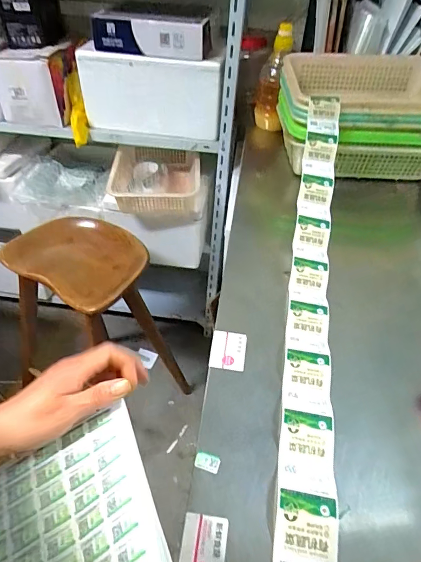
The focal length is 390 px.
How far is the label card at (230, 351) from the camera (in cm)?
52.6
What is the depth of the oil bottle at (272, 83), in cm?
99.7
